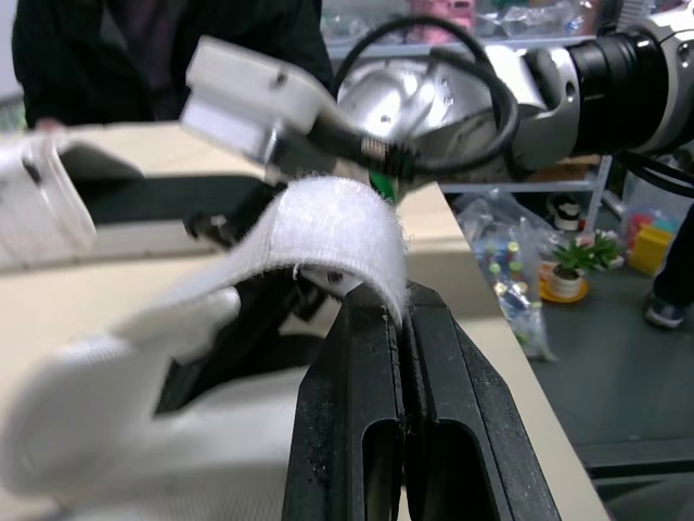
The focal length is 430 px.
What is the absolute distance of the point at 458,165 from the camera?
135 millimetres

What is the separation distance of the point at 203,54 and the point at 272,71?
0.98 inches

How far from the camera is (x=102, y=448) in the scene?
0.101m

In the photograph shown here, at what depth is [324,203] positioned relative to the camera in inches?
2.93

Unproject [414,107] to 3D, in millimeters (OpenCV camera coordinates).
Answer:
(30, -70, 196)

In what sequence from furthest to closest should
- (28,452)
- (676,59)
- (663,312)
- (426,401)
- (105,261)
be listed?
(663,312) > (105,261) > (676,59) > (28,452) > (426,401)

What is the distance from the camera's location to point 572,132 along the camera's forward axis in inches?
8.24

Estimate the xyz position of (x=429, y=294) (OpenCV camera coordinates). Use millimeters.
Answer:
(16, 6, 82)

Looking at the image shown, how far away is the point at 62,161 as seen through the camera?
11.89 inches

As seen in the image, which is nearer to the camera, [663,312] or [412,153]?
[412,153]

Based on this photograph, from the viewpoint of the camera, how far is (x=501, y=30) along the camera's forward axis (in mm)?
1378

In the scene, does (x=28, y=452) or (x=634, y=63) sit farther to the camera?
(x=634, y=63)

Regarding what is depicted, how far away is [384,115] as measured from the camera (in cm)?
19.8

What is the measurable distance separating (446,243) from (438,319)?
23.9 centimetres

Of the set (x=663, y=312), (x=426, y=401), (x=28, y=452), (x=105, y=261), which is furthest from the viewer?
(x=663, y=312)

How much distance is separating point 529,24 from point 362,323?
62.98 inches

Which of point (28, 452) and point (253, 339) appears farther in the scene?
point (253, 339)

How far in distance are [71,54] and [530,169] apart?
90.5cm

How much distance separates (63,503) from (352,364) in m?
0.092

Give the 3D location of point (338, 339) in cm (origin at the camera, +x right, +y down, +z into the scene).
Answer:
(-0.2, 1.3, 7.2)

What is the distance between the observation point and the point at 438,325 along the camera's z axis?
2.92 inches

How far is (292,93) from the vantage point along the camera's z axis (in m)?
0.126

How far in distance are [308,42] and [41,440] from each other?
2.801ft
